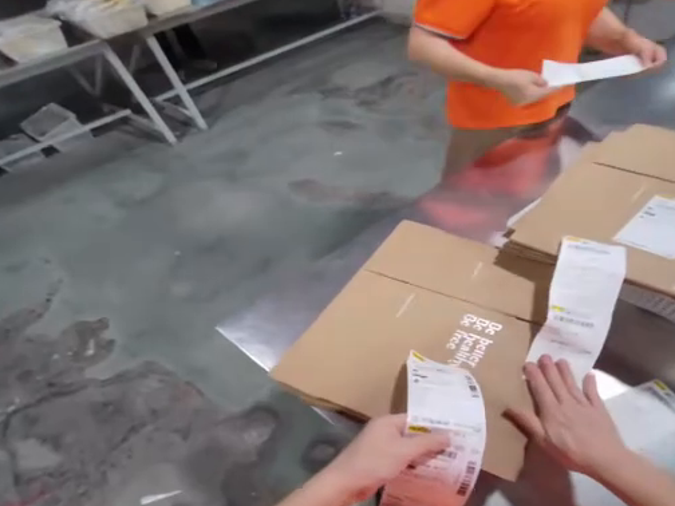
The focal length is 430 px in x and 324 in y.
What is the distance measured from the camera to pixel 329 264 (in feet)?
5.855

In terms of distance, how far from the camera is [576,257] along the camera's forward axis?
51.2cm

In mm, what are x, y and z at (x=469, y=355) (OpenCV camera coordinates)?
(163, 168, 499)

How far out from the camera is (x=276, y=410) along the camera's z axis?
1350mm

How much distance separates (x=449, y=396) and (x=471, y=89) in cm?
95.9

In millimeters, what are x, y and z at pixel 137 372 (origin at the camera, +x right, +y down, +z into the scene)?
(-752, 602, 1599)

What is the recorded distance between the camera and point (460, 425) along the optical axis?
37.2 centimetres

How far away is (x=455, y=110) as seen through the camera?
1.089 metres

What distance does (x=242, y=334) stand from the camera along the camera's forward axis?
1612mm

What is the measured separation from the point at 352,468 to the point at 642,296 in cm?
51.1

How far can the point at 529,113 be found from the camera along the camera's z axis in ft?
3.364

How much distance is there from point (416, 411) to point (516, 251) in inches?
13.10

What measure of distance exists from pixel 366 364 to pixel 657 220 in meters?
0.447

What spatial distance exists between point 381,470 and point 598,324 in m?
0.338

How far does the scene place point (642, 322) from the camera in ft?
2.056

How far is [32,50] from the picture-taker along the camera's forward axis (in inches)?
80.66

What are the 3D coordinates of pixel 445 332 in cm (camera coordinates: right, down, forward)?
(13.9, 13.6, 52.5)
